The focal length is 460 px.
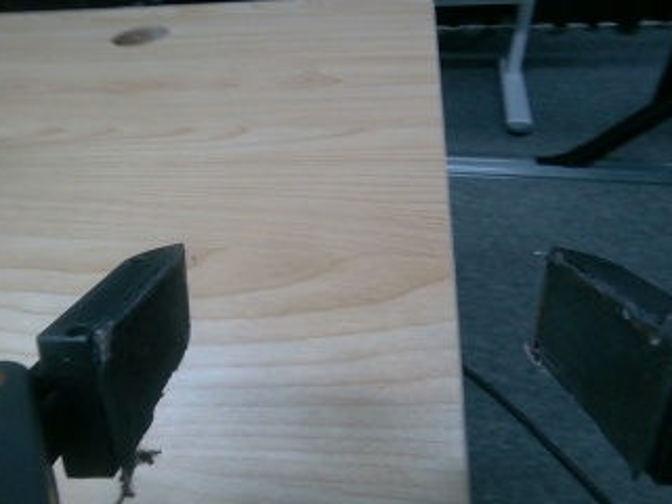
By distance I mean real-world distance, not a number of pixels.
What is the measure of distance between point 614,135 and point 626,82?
45.9 cm

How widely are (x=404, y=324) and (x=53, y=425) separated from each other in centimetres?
11.2

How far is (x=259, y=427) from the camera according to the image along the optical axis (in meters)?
0.132

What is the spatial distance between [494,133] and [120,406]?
1.277 meters

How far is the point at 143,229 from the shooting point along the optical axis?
7.82 inches

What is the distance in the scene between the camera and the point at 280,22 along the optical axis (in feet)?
1.297

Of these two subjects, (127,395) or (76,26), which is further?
(76,26)

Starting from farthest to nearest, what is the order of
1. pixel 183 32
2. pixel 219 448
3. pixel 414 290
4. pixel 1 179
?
1. pixel 183 32
2. pixel 1 179
3. pixel 414 290
4. pixel 219 448

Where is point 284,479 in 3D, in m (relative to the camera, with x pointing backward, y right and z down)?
(-0.121, -0.014, 0.061)

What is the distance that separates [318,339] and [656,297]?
100 mm

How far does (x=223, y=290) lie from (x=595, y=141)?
114.8 cm

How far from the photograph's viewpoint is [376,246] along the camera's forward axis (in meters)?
0.183

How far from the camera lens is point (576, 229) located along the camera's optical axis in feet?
3.161

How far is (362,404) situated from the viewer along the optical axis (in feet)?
0.446

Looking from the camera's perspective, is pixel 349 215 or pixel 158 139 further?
pixel 158 139

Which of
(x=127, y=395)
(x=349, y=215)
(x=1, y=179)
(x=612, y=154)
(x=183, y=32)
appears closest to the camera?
(x=127, y=395)

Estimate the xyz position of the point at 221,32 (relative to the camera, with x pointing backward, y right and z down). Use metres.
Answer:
(-0.385, -0.098, -0.188)

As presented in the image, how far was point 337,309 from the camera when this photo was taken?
0.530 ft

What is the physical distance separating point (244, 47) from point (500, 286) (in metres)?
0.676

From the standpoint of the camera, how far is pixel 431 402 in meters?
0.135

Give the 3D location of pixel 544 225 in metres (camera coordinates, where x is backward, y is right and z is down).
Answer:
(-0.978, 0.439, -0.055)

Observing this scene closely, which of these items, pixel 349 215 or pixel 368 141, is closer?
pixel 349 215

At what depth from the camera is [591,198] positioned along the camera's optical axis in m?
1.032
